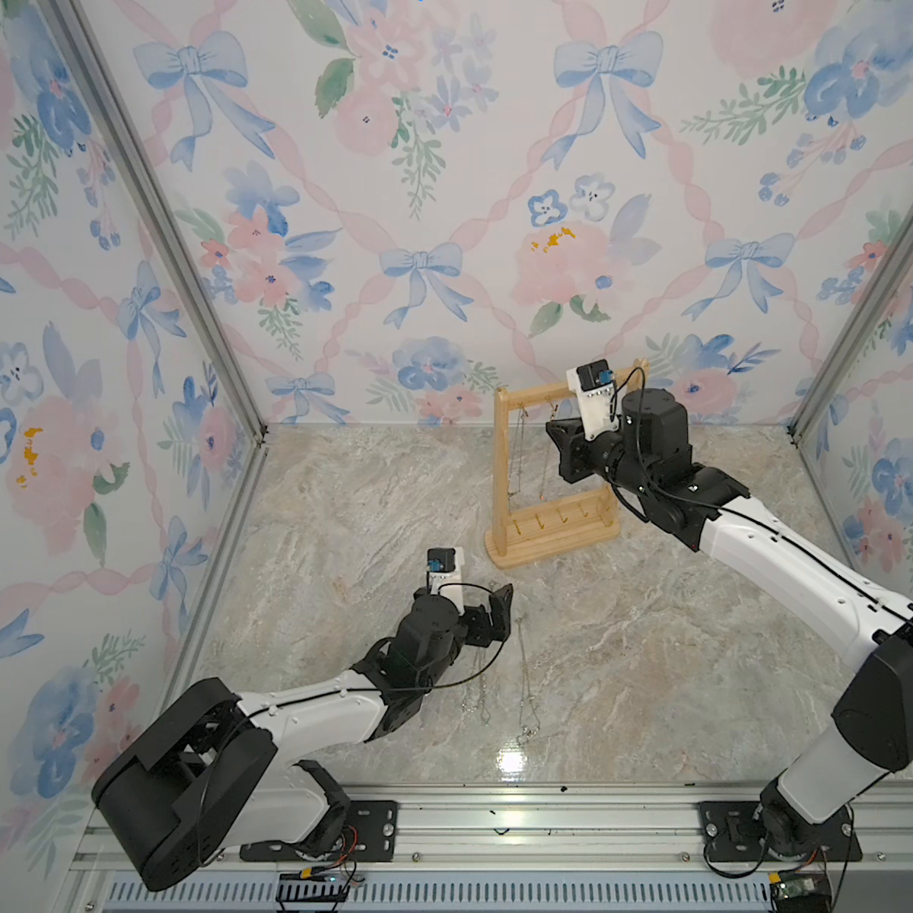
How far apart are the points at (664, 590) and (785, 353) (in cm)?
54.3
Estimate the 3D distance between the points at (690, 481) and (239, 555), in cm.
81.1
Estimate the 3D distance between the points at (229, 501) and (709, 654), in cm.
96.4
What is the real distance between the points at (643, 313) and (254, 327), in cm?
73.3
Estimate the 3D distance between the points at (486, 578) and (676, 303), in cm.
60.7
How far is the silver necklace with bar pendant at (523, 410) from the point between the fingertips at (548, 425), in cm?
4.6
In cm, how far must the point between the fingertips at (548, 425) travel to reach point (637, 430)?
20.6
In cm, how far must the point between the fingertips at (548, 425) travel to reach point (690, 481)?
24.8
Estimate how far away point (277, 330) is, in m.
1.083
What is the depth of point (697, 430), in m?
1.240
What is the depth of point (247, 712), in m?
0.477
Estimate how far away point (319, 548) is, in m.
1.045
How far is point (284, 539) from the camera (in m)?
1.054
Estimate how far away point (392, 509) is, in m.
1.103
